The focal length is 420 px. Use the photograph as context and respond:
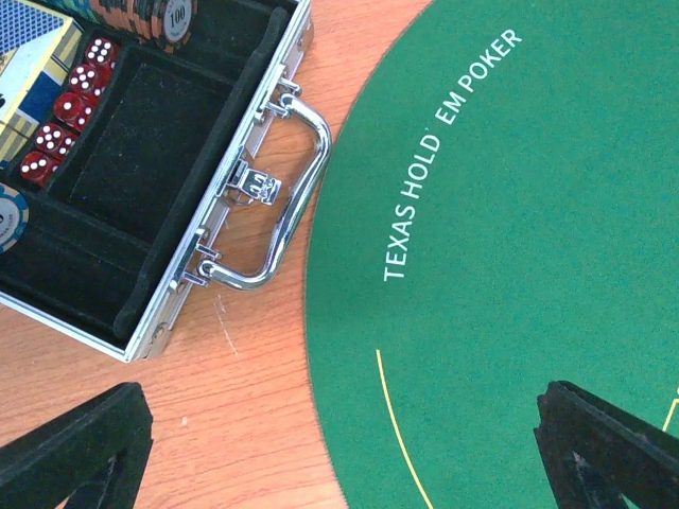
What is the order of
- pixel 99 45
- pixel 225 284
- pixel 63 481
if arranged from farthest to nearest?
pixel 99 45
pixel 225 284
pixel 63 481

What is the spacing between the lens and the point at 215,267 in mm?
203

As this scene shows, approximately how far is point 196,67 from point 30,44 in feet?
0.29

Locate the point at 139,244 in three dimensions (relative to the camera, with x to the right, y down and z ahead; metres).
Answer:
(-0.100, -0.006, 0.211)

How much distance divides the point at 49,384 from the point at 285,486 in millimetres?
139

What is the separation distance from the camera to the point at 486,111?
0.768ft

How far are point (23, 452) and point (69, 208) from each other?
0.19 meters

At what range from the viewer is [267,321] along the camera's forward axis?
0.731 feet

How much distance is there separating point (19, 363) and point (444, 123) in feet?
0.89

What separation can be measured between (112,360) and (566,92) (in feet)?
0.96

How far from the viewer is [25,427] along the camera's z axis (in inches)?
8.63

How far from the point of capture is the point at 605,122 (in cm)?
23.1

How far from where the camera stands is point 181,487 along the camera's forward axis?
8.33 inches

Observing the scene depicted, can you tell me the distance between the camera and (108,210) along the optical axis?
22.8cm

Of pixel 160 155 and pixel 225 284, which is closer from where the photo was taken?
pixel 225 284

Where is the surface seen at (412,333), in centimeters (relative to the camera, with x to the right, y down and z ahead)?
(4.0, 4.1, 21.7)

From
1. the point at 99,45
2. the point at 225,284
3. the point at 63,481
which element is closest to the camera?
the point at 63,481

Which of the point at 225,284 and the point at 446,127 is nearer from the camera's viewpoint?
the point at 225,284

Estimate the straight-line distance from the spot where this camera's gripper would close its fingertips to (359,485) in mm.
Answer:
139

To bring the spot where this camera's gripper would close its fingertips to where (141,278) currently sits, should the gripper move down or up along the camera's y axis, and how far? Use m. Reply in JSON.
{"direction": "up", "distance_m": 0.024}

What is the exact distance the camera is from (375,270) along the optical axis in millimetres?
223

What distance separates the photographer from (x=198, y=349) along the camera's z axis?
0.729 feet

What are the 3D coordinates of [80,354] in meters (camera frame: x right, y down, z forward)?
(-0.140, 0.054, 0.224)

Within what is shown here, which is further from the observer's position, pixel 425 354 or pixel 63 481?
pixel 425 354

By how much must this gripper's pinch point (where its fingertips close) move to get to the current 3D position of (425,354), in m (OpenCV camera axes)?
(0.045, 0.017, 0.120)

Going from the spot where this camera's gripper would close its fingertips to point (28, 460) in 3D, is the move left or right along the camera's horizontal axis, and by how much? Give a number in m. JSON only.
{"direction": "left", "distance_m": 0.047}

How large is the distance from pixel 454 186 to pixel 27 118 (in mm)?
236
